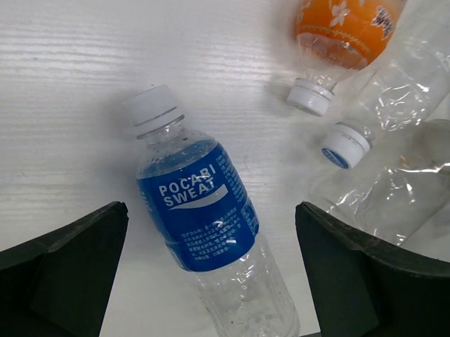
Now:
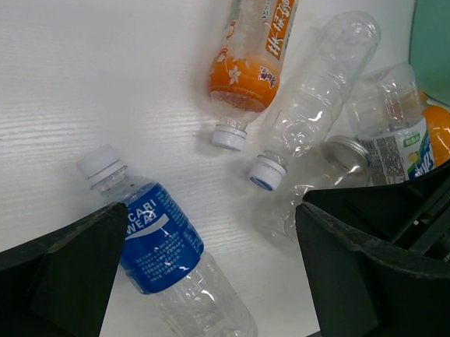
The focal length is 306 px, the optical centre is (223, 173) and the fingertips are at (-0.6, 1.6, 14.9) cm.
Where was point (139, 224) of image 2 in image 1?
[193, 194]
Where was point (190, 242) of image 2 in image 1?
[247, 222]
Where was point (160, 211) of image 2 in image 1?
[219, 180]
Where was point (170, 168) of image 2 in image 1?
[229, 123]
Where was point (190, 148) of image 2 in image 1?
[257, 102]
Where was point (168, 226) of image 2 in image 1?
[226, 200]
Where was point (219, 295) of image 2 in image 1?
[267, 284]
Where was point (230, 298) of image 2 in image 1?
[278, 288]
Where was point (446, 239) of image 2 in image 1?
out of view
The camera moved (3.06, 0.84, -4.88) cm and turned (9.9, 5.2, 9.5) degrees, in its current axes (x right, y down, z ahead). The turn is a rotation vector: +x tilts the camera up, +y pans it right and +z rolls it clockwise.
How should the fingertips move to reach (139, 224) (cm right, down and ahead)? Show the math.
Same point in image 1: (193, 194)
Lens distortion: small
With the camera's turn undone = (193, 194) rotated by (-9.9, -5.2, -9.5) degrees = (172, 256)
Disparity in x = 172 - 139 = 33 px
Pixels from centre = 172 - 223 = -51 px
Depth = (focal length × move right - pixels from centre × move ahead) / disparity = (306 × 3.06 - (-51) × (-4.88)) / 33 = (936.36 - 248.88) / 33 = 687.48 / 33 = 20.8 cm
Right of the camera = (x - centre x) × depth / focal length = (139 - 223) × 20.8 / 306 = -5.7 cm
Down from the camera = (y - centre y) × depth / focal length = (224 - 173) × 20.8 / 306 = 3.5 cm
From the fingertips = (right, down, depth) - fingertips = (-5.7, 3.5, 20.8) - (-0.6, 1.6, 14.9) = (-5.1, 1.9, 5.9) cm
Between the fingers? no
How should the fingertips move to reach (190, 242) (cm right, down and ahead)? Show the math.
Same point in image 1: (247, 222)
Lens distortion: small
With the camera's turn undone = (247, 222) rotated by (-9.9, -5.2, -9.5) degrees = (232, 275)
Disparity in x = 232 - 190 = 42 px
Pixels from centre = 232 - 223 = 9 px
Depth = (focal length × move right - pixels from centre × move ahead) / disparity = (306 × 3.06 - 9 × (-4.88)) / 42 = (936.36 - (-43.92)) / 42 = 980.28 / 42 = 23.3 cm
Right of the camera = (x - centre x) × depth / focal length = (190 - 223) × 23.3 / 306 = -2.5 cm
Down from the camera = (y - centre y) × depth / focal length = (242 - 173) × 23.3 / 306 = 5.3 cm
From the fingertips = (right, down, depth) - fingertips = (-2.5, 5.3, 23.3) - (-0.6, 1.6, 14.9) = (-1.9, 3.7, 8.4) cm
Between the fingers? no
